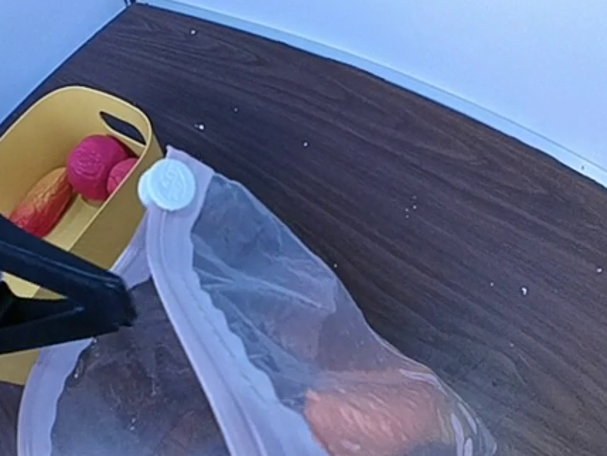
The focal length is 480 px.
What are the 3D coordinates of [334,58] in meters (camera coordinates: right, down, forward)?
(0.043, -0.220, 0.601)

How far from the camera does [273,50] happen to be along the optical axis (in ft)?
2.067

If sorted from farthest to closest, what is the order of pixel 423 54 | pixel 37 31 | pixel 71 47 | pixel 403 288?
pixel 71 47 > pixel 37 31 > pixel 423 54 > pixel 403 288

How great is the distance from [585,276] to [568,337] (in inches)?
2.57

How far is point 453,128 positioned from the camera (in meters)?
0.516

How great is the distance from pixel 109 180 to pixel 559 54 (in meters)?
0.479

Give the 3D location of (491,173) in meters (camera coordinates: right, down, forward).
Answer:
(0.199, -0.059, 0.480)

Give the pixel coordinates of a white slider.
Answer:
(166, 183)

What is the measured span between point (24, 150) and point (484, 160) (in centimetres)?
52.4

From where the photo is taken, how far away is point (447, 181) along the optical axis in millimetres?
482

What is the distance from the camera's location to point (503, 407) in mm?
365

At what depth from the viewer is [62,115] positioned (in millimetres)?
513

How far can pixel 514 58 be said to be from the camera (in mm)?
451

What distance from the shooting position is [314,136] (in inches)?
21.19

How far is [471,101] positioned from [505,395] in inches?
13.12

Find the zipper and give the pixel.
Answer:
(214, 360)

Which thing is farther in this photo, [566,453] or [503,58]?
[503,58]

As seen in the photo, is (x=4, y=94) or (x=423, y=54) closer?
(x=423, y=54)

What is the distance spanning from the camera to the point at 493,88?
0.499 metres
